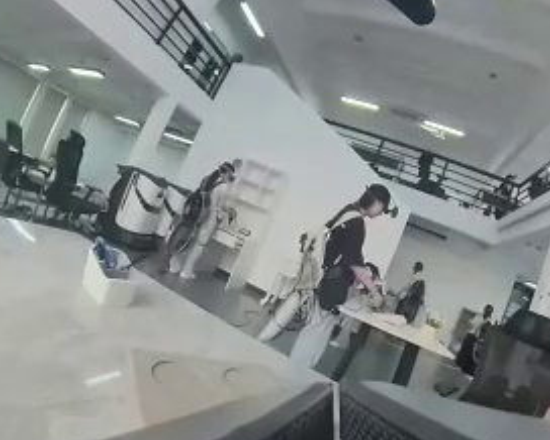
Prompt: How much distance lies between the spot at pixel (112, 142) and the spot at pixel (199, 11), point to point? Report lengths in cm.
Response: 429.3 cm.

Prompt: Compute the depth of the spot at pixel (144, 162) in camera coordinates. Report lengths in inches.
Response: 183.9 in.

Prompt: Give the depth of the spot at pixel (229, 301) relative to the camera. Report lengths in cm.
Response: 365.1 cm.

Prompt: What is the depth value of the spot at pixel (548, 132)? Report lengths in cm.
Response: 513.8 cm.

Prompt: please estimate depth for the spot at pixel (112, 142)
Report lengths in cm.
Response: 744.3 cm.

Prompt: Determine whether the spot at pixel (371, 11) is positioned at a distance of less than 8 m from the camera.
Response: Yep.

